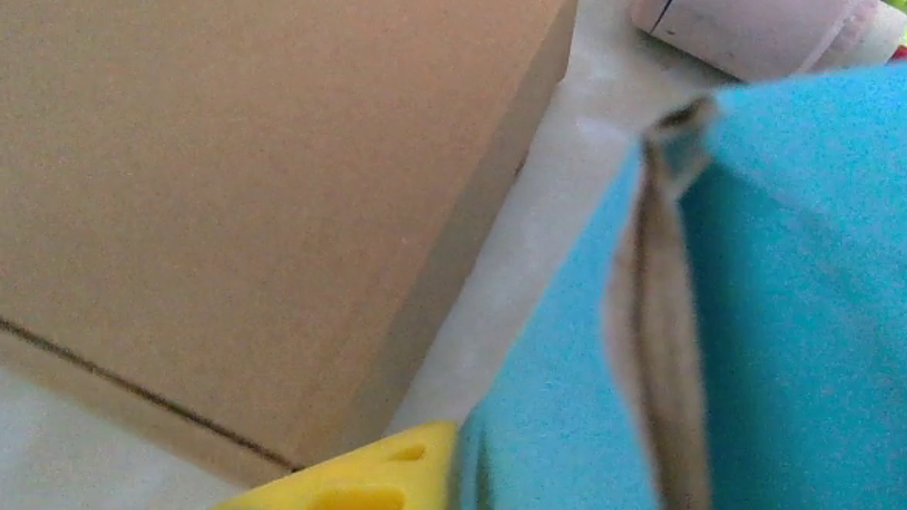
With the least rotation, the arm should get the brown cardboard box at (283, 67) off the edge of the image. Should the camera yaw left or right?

right

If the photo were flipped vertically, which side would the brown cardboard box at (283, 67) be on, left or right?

left

